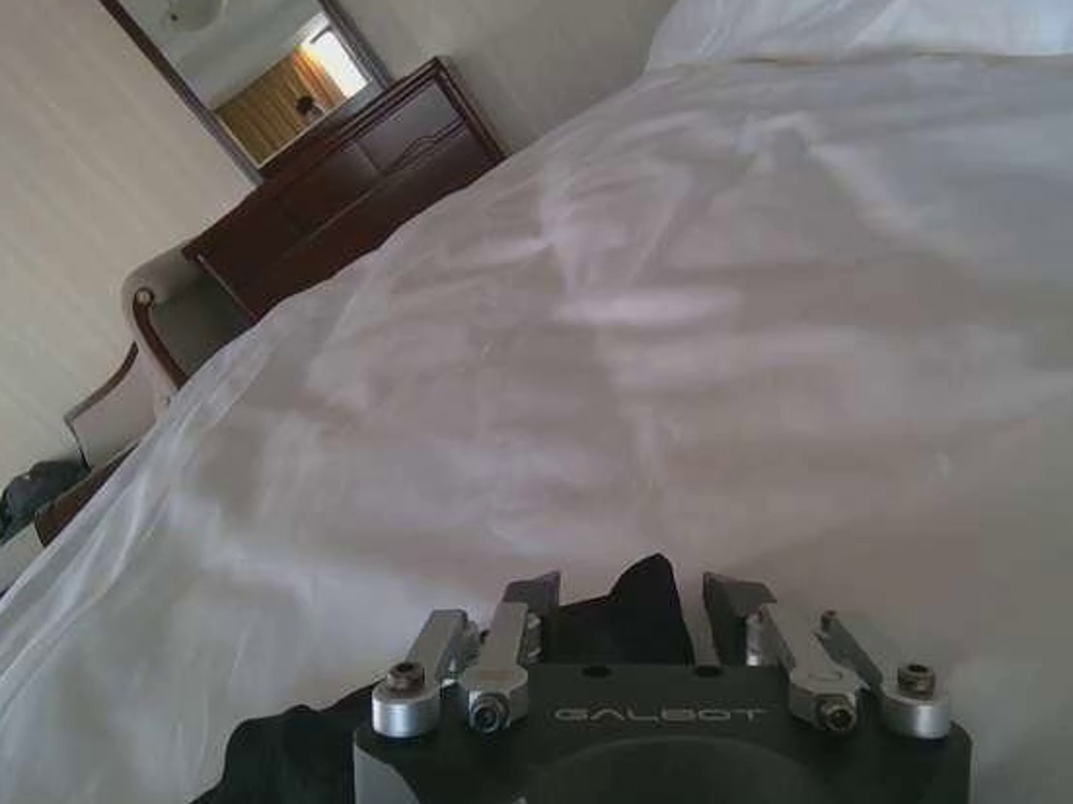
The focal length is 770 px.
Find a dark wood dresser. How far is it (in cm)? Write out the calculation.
Position in the image: (417, 145)
Edge pixels: (215, 278), (471, 107)
Apparent size = √((471 - 215)² + (278 - 107)²) = 308 px
True size ≈ 114.1 cm
Distance = focal length × true size / apparent size = 770 × 114.1 / 308 = 285.2 cm
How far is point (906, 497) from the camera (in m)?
0.194
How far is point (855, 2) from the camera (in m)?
0.589
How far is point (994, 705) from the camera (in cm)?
13.7
